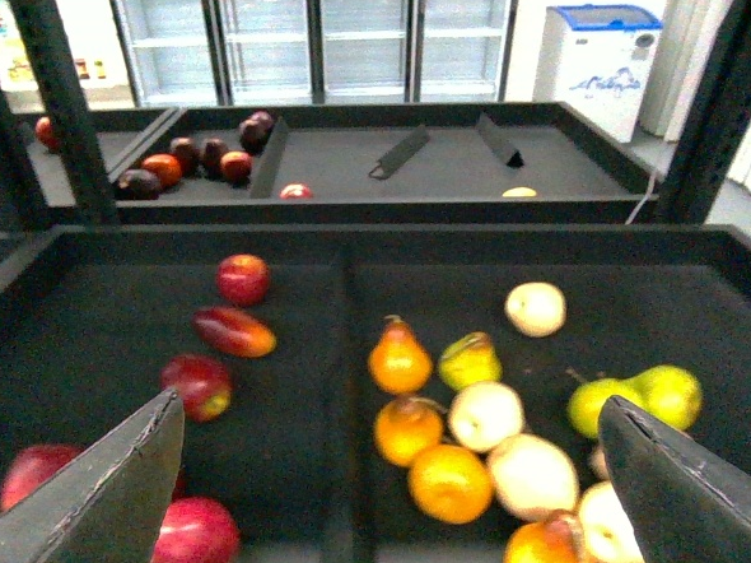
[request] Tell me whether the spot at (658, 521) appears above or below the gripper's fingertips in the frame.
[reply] below
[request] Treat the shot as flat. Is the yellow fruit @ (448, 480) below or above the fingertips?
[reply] below
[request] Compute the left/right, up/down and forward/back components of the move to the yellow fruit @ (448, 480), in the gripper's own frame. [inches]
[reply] right: 3.4 inches, down: 12.8 inches and forward: 10.0 inches
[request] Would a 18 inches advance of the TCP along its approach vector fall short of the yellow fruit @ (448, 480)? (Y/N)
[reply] N
